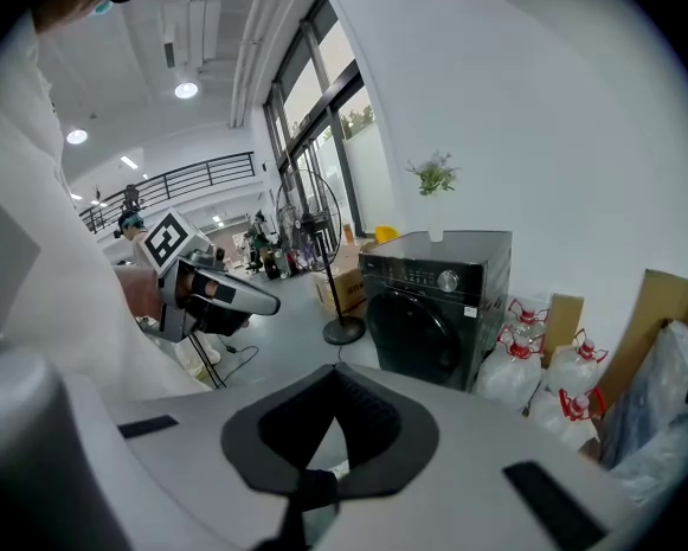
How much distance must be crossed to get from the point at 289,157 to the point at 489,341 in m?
4.294

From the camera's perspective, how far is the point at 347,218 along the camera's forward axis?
2.578 m

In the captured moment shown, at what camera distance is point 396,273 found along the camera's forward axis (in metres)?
0.698

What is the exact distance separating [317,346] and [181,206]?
5.688 metres

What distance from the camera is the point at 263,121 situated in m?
3.787

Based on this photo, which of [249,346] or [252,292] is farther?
[249,346]

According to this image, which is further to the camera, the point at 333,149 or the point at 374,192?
the point at 333,149

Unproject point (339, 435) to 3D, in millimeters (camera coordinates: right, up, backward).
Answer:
(-16, -851, -764)

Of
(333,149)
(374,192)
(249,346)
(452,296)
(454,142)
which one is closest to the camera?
(452,296)

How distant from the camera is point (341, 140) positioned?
82.00 inches

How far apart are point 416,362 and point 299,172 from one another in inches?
153.76

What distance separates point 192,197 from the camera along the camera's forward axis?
156.05 inches

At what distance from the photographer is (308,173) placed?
3.037 metres

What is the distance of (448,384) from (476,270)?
1.729 ft

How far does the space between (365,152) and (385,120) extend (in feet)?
2.383

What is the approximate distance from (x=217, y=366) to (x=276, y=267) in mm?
2885

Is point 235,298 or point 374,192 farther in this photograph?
point 374,192

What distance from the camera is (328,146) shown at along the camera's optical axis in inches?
93.39

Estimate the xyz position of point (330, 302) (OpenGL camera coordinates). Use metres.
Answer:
(-0.138, -0.293, -1.902)

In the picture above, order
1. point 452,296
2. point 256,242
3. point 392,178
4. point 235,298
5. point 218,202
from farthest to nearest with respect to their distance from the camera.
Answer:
point 218,202 > point 256,242 > point 392,178 > point 452,296 > point 235,298

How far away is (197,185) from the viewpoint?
3967mm

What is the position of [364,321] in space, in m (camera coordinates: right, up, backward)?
(0.200, -0.455, -1.732)

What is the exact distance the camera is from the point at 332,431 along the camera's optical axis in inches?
31.00
